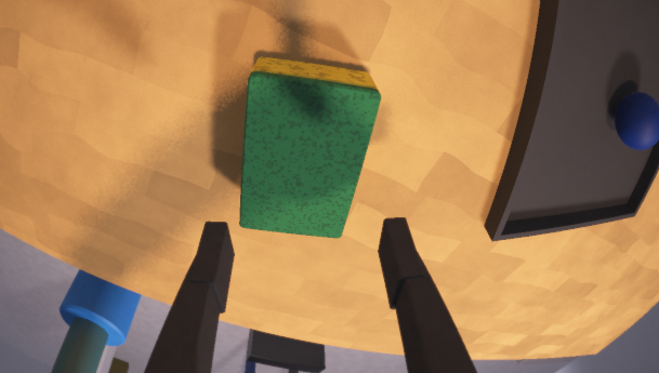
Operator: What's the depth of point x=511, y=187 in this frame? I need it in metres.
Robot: 0.214
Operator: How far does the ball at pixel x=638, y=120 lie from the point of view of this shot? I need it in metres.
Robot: 0.165
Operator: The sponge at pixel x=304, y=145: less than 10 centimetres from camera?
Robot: No
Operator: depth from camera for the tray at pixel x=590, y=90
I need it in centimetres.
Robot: 18.5
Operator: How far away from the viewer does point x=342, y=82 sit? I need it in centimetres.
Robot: 15.5
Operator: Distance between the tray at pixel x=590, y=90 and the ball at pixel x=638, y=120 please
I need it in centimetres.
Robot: 4.3
